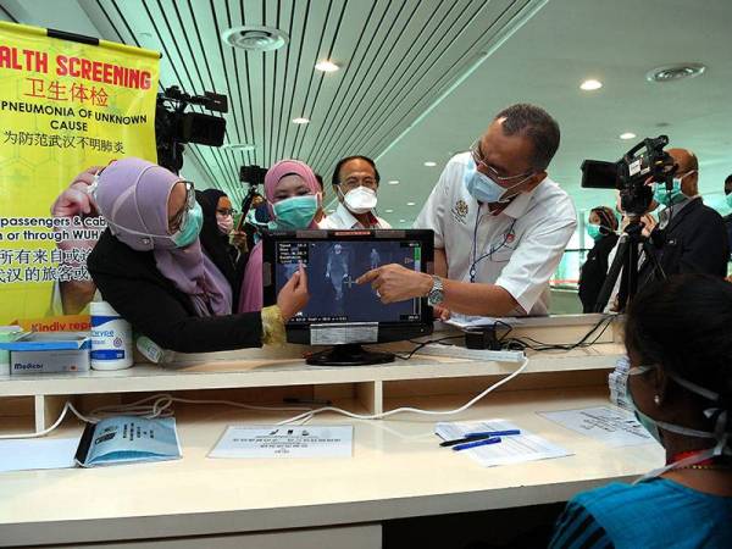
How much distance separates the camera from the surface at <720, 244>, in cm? Around 267.7 centimeters
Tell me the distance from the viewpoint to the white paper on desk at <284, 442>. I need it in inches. Around 66.6 inches
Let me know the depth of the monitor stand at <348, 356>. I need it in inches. Around 74.9 inches
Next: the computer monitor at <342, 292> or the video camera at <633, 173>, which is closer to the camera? The computer monitor
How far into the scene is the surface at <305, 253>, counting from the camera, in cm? Around 185.9 centimeters
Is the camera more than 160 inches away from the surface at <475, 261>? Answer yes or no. No
